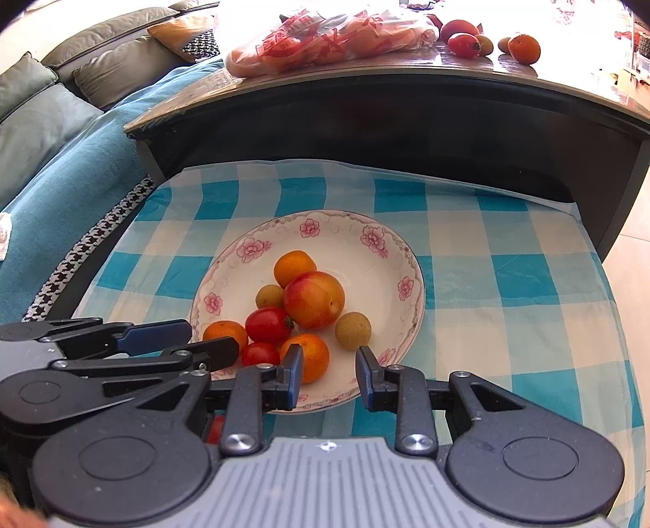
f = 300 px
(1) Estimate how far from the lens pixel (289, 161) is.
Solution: 0.324 m.
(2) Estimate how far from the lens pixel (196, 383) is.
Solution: 0.082 m.
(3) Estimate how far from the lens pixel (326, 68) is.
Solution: 0.227 m.
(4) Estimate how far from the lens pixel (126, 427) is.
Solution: 0.053 m.
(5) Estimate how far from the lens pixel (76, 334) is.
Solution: 0.127 m.
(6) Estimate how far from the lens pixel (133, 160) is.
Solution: 0.376 m.
